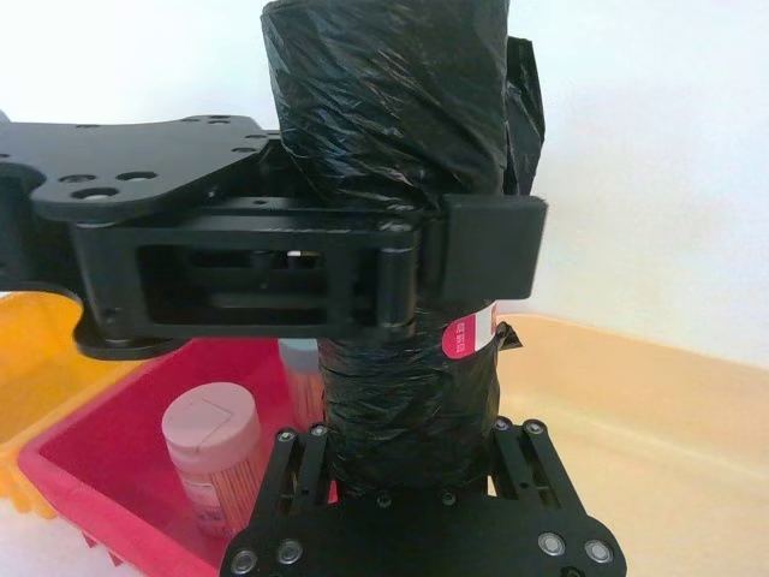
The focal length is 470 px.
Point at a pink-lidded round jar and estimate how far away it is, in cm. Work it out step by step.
Pixel: (212, 429)
Endpoints: (178, 472), (259, 448)
Size in pixels = sqrt((259 - 178)^2 + (472 - 448)^2) = 84 px
True size ≈ 4.3 cm
Depth = focal length * true size / size in pixels = 470 * 4.3 / 84 = 24.1 cm
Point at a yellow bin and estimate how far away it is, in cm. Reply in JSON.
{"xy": [49, 379], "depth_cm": 39.9}
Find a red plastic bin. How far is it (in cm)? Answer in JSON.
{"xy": [102, 468], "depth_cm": 28.8}
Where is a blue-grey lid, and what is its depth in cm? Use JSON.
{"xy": [297, 351], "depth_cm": 30.8}
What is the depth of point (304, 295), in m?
0.086
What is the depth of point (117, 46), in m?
0.437
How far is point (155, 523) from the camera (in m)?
0.284
